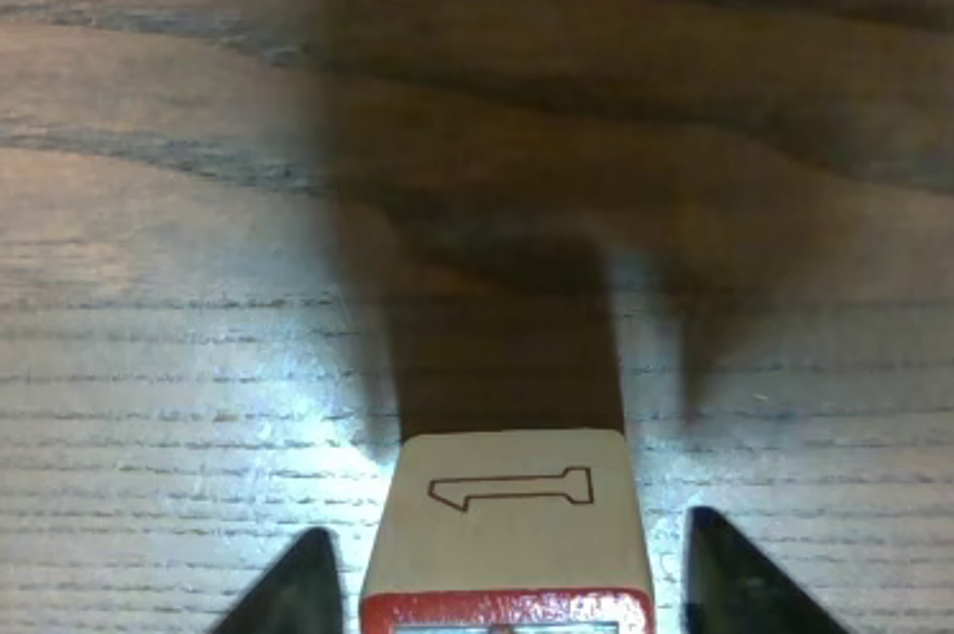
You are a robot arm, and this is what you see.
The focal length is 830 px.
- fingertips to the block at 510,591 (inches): 0.6
